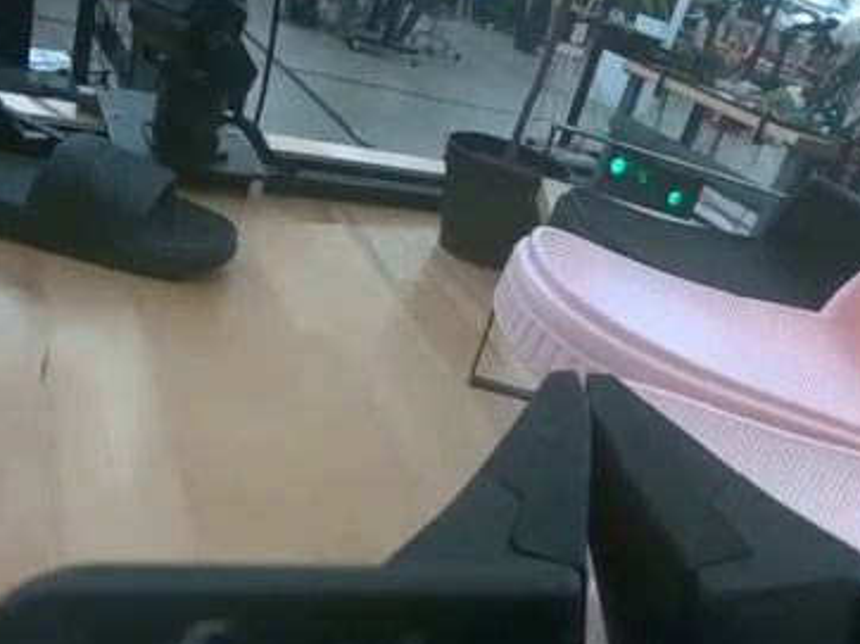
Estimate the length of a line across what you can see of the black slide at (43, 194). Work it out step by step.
True span: about 6.7 cm
Edge pixels: (30, 247), (57, 145)
Span in the image = sqrt((57 - 30)^2 + (247 - 145)^2) = 106 px
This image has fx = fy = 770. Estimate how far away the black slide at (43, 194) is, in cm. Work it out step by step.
Distance = focal length * true span / span in the image = 770 * 6.7 / 106 = 48.7 cm
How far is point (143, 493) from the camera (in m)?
0.34
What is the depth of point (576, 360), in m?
0.21
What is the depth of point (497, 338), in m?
0.59
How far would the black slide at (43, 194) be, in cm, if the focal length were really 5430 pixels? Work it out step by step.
Distance = focal length * true span / span in the image = 5430 * 6.7 / 106 = 343.2 cm
